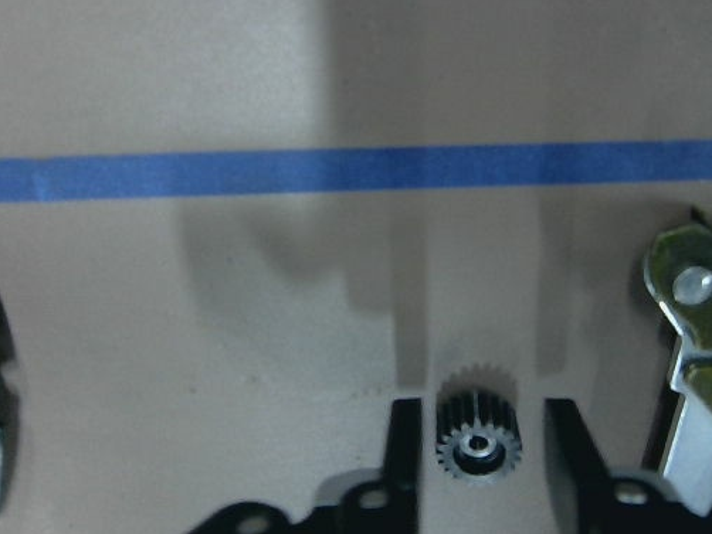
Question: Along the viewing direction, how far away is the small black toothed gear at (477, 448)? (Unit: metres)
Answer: 0.169 m.

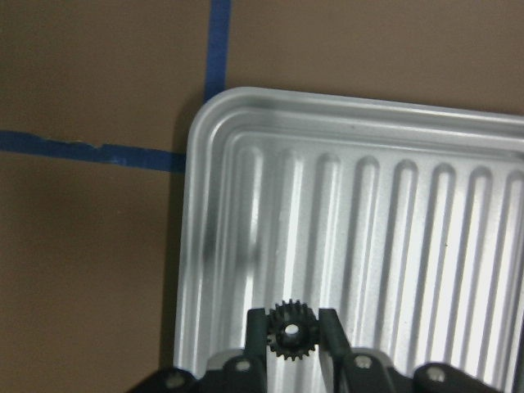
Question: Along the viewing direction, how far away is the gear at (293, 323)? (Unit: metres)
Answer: 0.147 m.

